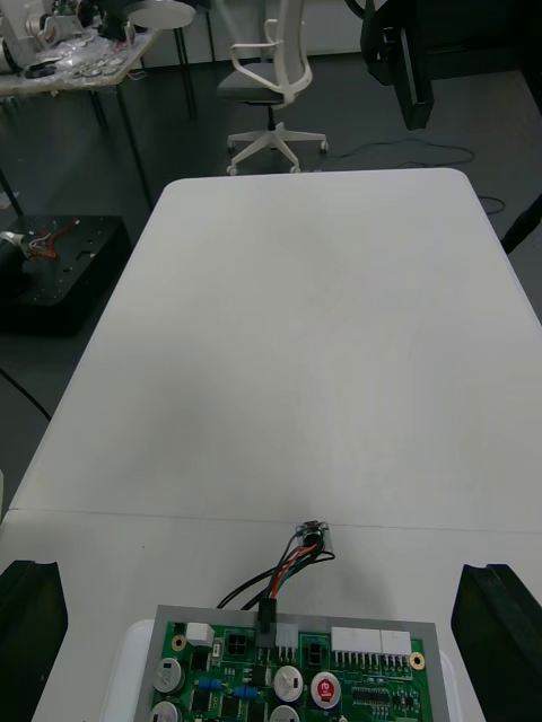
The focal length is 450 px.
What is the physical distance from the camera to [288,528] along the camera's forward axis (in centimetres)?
49.4

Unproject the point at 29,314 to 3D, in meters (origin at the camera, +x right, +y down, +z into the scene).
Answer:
(-0.979, -0.201, 1.841)

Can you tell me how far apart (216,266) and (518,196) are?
2.207 metres

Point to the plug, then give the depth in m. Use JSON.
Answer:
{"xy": [265, 618], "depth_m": 0.294}

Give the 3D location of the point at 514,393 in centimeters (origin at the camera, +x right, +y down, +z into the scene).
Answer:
(33.6, 4.2, 59.4)

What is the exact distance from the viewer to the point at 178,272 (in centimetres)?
84.8

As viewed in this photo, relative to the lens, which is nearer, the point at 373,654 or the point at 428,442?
the point at 373,654

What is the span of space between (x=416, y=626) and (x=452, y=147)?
318.0cm

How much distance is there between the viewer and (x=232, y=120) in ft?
11.055

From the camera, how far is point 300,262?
2.743 ft

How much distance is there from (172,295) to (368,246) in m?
0.383

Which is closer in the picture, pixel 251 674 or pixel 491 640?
pixel 491 640

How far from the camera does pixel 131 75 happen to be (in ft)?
13.827

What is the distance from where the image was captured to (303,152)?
2952mm

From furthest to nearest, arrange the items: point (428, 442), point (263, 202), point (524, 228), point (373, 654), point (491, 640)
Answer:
point (524, 228)
point (263, 202)
point (428, 442)
point (373, 654)
point (491, 640)

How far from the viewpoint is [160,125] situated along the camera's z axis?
3.411 metres

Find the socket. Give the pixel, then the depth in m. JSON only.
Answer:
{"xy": [311, 530], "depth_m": 0.406}

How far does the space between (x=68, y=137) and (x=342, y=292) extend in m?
3.492

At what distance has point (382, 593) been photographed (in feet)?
1.443
